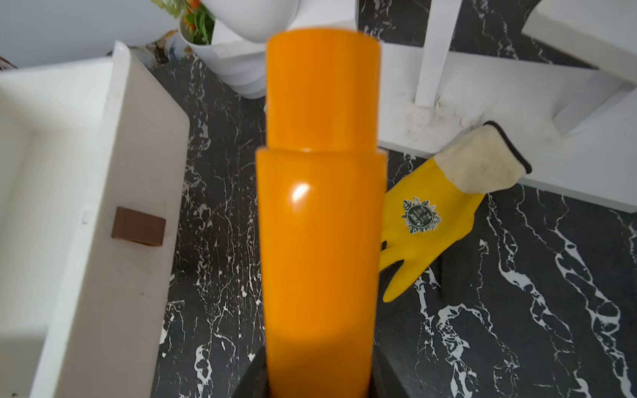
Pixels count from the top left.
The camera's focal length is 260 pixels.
<question>Judge whether the spot at pixel (557, 0) lies more than 0.089 m away from the camera. Reply YES or NO.</question>
<answer>YES</answer>
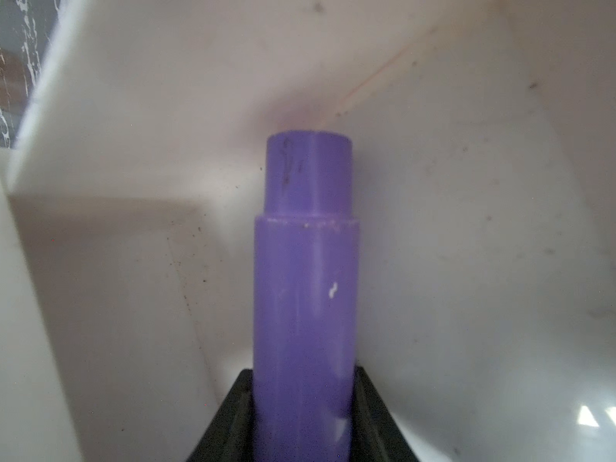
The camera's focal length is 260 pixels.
<question>Judge whether the spot at pixel (292, 432) lies more than 0.03 m away from the camera. Reply YES or NO.</question>
<answer>YES</answer>
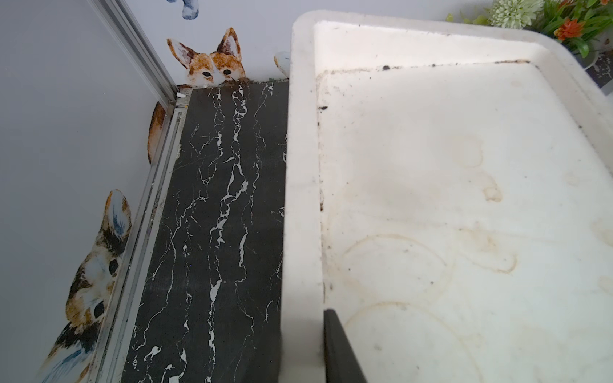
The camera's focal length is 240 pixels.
<question>Judge whether the spot at pixel (253, 340) lies more than 0.5 m away from the camera. Reply YES or NO.</question>
<answer>NO</answer>
